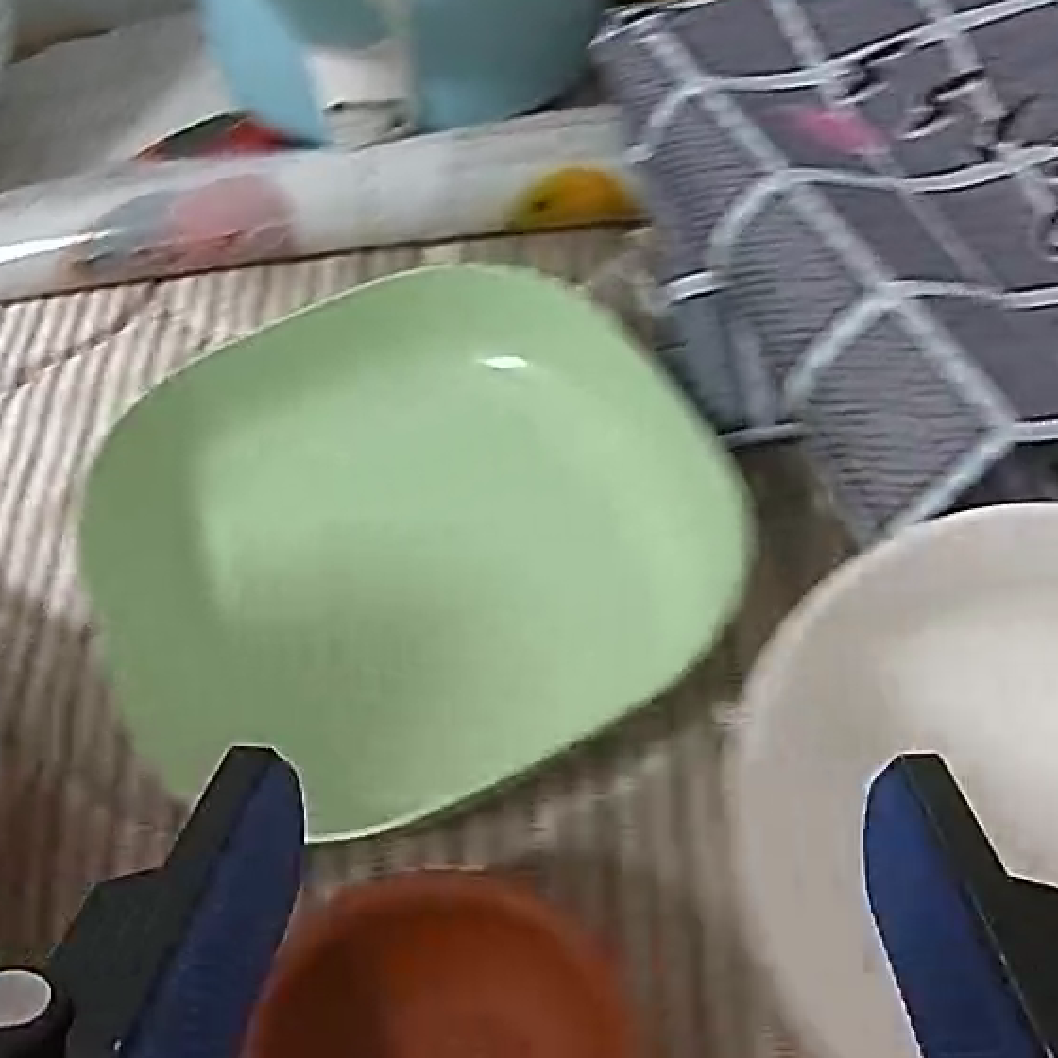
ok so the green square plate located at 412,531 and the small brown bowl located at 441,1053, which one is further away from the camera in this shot The green square plate
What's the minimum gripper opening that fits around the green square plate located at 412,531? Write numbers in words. Fifteen centimetres
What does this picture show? A gripper with blue-padded fingers hovers over a striped surface holding a green rounded-square plate, a reddish-brown bowl, a whitish round dish and a grey cloth with white lines.
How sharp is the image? Somewhat blurry, with soft details
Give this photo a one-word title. Tableware
